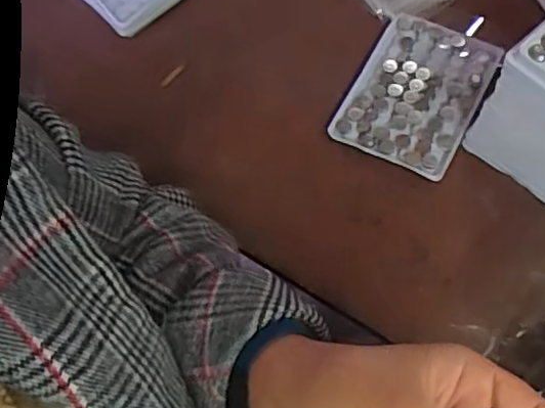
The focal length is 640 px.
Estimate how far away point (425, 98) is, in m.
0.486
